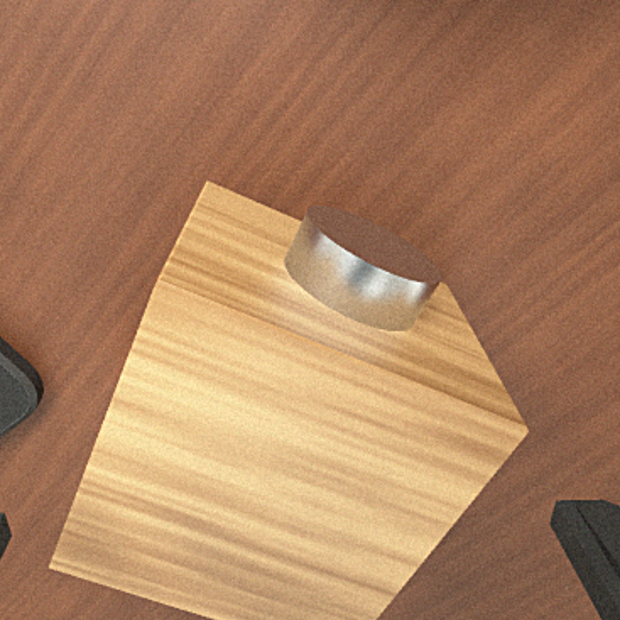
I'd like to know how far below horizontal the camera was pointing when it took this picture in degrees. 64
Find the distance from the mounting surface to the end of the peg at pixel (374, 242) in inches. 0.4
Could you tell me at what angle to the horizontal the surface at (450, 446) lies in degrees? 0
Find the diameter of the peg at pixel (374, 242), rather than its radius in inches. 1.2
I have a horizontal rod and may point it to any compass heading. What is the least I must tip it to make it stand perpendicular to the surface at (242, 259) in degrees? 0
